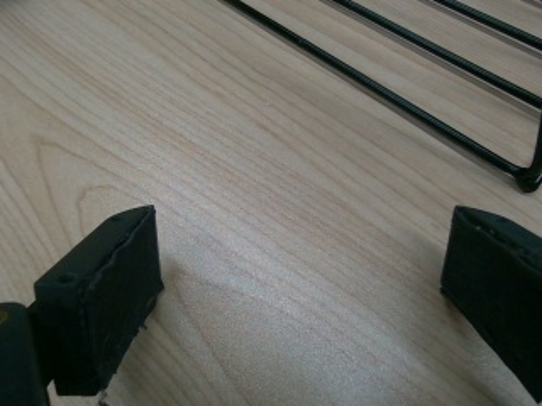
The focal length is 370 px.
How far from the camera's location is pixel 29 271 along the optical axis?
10.2cm

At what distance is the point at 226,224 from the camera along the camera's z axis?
10.9 centimetres

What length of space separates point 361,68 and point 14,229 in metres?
0.131

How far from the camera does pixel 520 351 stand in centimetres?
6.5

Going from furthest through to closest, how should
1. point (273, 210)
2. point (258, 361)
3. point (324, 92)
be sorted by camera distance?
point (324, 92) → point (273, 210) → point (258, 361)

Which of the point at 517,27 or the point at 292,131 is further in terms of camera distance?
the point at 517,27

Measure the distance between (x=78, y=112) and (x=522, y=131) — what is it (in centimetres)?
15.6

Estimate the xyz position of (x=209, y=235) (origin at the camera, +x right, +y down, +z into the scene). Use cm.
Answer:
(-1.8, 1.0, 10.7)

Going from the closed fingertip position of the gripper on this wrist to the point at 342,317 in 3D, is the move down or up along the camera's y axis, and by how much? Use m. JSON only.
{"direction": "down", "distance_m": 0.023}

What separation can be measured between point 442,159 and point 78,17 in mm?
160

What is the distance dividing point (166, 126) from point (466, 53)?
0.120 meters

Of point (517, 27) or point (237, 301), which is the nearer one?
point (237, 301)

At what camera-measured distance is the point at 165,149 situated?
123mm

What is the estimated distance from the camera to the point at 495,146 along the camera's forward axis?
0.123 meters

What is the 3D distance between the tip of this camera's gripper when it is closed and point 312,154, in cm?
2.5

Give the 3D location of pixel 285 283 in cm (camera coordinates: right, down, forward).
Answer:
(0.4, 2.2, 10.0)

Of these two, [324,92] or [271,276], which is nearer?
[271,276]

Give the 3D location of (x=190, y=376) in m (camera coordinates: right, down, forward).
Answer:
(-0.020, 0.042, 0.089)

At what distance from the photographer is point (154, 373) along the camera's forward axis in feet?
0.293

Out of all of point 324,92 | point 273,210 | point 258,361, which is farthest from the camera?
point 324,92

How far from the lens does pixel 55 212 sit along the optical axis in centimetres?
11.2

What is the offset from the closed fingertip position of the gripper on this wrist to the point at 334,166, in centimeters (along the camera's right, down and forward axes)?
(1.2, -1.8, 0.7)

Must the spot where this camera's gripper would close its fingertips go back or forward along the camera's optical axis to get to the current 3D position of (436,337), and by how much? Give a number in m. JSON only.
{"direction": "back", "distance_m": 0.019}

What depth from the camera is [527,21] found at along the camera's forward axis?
15.6 cm

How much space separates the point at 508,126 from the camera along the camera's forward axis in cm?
12.8

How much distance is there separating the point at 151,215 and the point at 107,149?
53 mm

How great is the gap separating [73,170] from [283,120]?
0.235 ft
